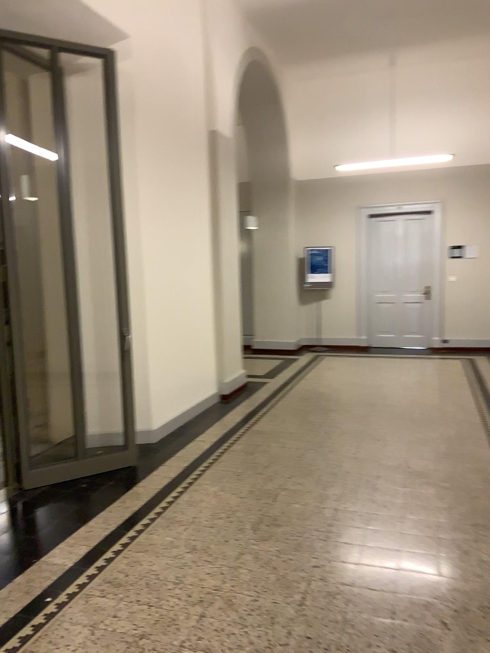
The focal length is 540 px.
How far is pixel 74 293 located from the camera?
4145mm

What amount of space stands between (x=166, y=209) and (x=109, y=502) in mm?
2619

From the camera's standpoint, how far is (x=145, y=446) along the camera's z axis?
4.60 metres

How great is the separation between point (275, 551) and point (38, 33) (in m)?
3.75

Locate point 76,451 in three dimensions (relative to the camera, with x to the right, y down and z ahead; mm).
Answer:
(-1311, 1036, 4258)

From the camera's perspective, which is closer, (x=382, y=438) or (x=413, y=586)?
(x=413, y=586)

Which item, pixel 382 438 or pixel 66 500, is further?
pixel 382 438

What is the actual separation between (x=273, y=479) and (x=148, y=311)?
5.95ft

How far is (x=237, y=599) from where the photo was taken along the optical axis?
247 centimetres

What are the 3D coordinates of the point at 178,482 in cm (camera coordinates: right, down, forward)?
(-46, 116, 386)

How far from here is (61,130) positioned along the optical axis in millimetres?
3799

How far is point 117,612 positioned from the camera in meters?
2.41

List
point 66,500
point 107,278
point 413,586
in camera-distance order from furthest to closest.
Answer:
point 107,278 > point 66,500 > point 413,586

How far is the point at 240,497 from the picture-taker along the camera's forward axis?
3576mm

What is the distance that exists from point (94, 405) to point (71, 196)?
5.84ft

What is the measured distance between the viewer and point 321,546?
2.93 m

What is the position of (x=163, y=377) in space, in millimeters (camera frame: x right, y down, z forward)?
(-734, 530, 4953)

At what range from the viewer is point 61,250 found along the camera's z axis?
3840mm

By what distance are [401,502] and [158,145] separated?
3506mm

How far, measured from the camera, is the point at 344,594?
2492 mm

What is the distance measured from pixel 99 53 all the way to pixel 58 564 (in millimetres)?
3417

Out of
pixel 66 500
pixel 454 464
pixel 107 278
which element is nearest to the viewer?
pixel 66 500
